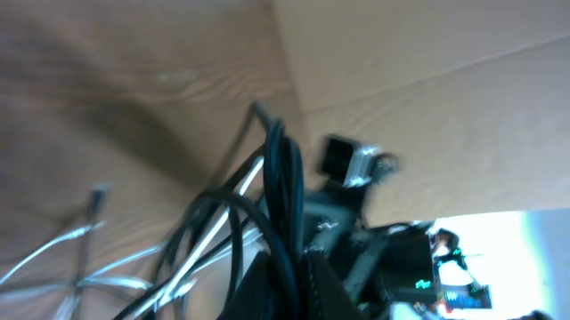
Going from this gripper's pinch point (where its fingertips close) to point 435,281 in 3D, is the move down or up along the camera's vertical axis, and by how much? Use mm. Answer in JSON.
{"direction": "down", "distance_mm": 73}

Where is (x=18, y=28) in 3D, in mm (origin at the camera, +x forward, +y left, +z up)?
(297, 278, 136)

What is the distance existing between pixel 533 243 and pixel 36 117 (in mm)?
3886

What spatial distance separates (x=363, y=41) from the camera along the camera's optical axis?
32.04 inches

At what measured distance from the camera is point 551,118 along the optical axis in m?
0.69

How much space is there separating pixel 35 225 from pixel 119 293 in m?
0.12

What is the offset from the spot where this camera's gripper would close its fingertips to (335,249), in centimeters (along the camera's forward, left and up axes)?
(14.4, -4.1, -4.0)

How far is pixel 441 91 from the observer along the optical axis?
2.515ft

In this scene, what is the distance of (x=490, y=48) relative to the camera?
0.70 metres

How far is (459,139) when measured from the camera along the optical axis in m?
0.78

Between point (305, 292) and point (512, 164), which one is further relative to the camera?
point (512, 164)

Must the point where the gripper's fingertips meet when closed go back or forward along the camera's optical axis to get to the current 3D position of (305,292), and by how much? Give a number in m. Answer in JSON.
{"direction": "back", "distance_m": 0.018}

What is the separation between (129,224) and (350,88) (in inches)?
27.38

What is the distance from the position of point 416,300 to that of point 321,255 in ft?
0.75

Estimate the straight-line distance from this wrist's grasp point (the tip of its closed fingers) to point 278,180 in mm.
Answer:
27

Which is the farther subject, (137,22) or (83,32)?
(137,22)

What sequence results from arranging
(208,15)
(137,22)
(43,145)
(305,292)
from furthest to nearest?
(208,15)
(137,22)
(43,145)
(305,292)

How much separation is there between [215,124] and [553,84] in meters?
0.78

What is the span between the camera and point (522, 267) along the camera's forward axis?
9.719ft

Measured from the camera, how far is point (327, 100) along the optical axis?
897mm

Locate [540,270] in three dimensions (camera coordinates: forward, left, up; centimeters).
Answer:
(290.9, -256.9, -112.2)

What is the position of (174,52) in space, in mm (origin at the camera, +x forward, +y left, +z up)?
(488, 191, 184)

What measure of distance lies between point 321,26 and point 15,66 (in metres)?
0.74

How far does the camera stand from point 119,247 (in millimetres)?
348

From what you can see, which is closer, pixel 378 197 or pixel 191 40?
pixel 191 40

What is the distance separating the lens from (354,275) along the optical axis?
224 millimetres

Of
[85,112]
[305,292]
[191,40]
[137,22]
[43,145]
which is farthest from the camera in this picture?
[191,40]
